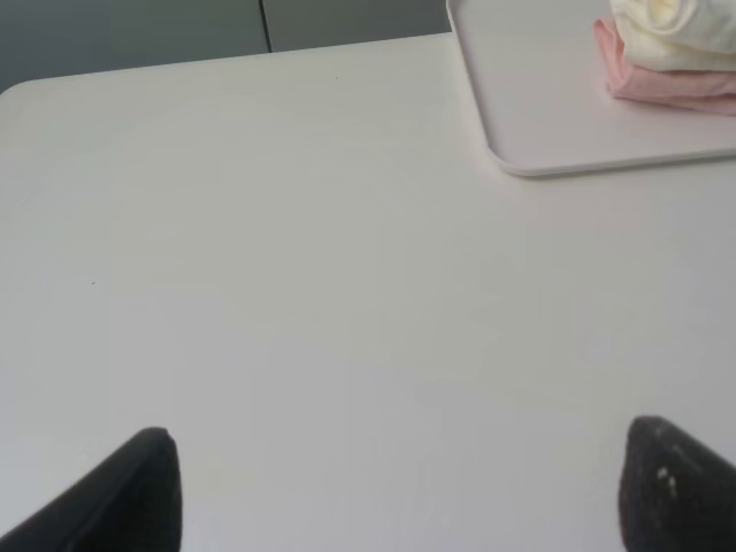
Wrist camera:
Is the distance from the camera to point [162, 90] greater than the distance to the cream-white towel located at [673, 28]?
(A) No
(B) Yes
(B)
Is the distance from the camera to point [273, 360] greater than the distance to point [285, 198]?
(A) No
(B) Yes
(A)
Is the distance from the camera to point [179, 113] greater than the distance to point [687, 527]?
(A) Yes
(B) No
(A)
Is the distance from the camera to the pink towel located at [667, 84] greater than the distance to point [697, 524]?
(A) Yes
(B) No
(A)
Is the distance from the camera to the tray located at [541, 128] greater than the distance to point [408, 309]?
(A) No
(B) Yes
(B)
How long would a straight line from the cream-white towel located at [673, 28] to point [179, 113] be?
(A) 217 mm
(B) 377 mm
(B)
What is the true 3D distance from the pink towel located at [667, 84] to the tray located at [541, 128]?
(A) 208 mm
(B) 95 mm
(B)
